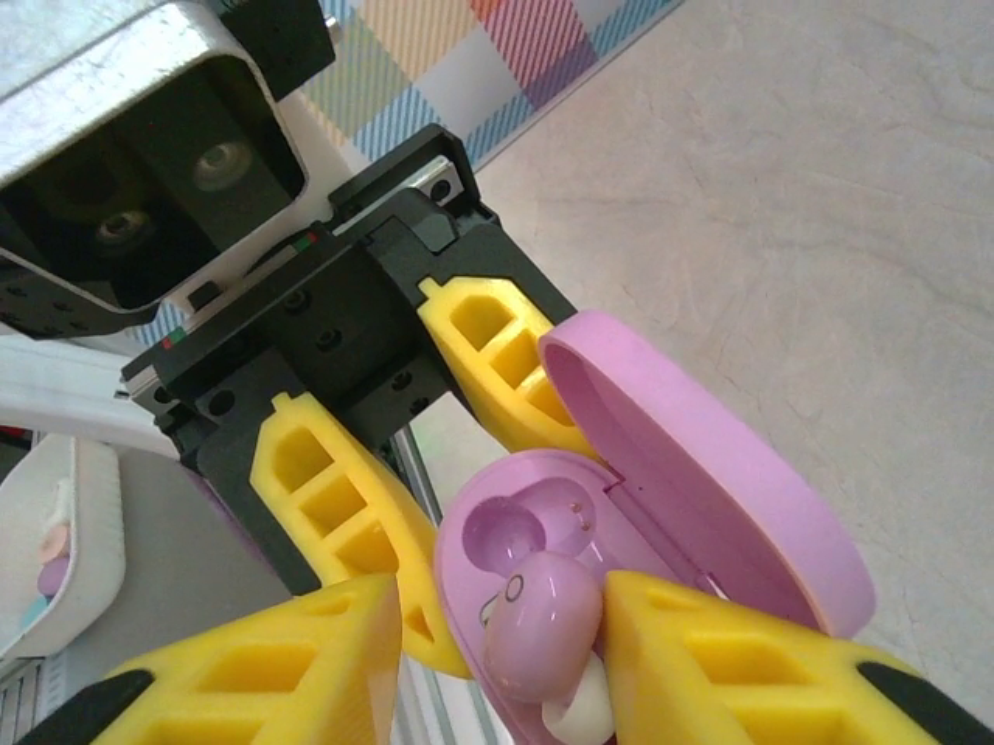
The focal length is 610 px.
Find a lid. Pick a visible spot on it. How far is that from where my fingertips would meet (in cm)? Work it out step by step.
Where the fingertips would meet: at (499, 604), depth ≈ 9.3 cm
Lid: at (747, 534), depth ≈ 7.4 cm
Forward = object depth - fingertip depth = 7.4 - 9.3 = -1.9 cm
Right of the fingertips ≈ 3.0 cm
Down from the fingertips ≈ -1.6 cm
Total distance = √(forward² + right² + down²) = √((-1.9)² + 3.0² + (-1.6)²) = 3.9 cm
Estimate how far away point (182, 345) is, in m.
0.130
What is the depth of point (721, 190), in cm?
46.1
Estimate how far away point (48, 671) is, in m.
0.644
